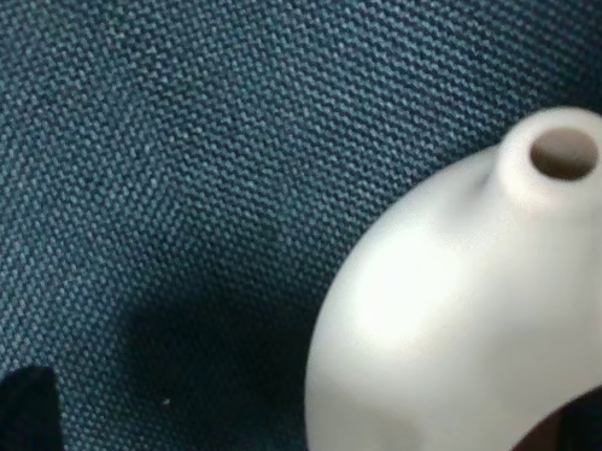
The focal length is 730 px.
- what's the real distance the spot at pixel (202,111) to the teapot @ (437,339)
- Just about 6.5 centimeters.
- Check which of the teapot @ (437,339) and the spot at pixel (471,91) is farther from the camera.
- The spot at pixel (471,91) lies farther out.
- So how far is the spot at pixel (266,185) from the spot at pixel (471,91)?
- That's roughly 4.1 centimeters.
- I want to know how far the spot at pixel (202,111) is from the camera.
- Around 13.2 centimeters.
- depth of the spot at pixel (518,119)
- Its depth is about 13.4 centimeters.
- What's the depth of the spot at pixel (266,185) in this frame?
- It's 13.7 centimeters away.
